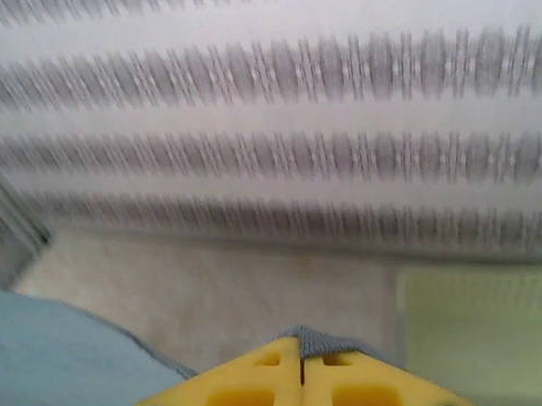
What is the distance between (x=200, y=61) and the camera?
0.571m

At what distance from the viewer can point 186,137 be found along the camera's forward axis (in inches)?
26.46

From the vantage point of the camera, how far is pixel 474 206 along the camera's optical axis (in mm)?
606

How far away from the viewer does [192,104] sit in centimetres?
62.4

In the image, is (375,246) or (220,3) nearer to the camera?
(220,3)

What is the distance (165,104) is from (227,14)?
0.588ft

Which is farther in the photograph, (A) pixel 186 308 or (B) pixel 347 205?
(A) pixel 186 308

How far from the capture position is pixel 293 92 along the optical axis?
1.849 ft

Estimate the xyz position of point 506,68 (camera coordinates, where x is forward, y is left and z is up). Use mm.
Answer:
(462, -261, 149)

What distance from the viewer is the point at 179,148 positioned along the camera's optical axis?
0.693 m

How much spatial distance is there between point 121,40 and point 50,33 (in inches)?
4.31

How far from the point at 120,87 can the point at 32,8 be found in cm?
14.4

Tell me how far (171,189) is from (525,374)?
60.2 cm

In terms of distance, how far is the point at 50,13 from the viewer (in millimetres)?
584

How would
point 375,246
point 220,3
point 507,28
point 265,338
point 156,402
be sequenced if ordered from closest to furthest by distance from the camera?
point 156,402 → point 507,28 → point 220,3 → point 265,338 → point 375,246

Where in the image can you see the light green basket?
(518, 348)

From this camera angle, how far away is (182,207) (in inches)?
31.21

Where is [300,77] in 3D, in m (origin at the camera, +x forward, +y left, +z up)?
(0.545, -0.038, 0.158)
